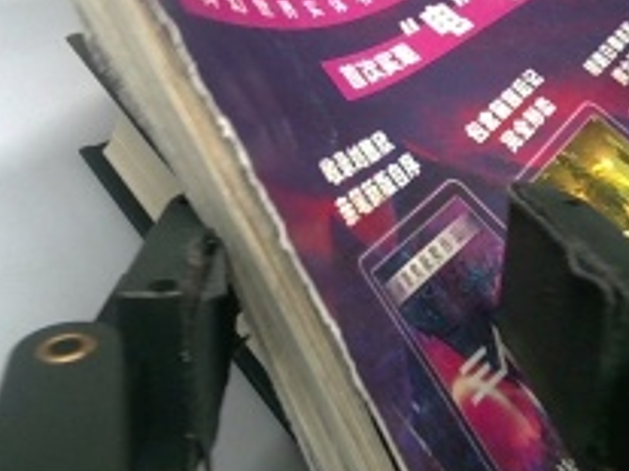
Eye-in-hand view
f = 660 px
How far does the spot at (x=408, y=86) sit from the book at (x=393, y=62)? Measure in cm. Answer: ~0.7 cm
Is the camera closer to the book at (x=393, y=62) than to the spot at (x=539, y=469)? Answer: nope
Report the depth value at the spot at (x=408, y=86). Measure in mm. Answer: The spot at (x=408, y=86) sits about 140 mm away.
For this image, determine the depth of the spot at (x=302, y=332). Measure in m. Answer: It's roughly 0.089 m from the lens.
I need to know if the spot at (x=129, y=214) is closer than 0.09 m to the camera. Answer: nope
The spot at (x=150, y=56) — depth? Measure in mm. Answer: That's 92 mm.
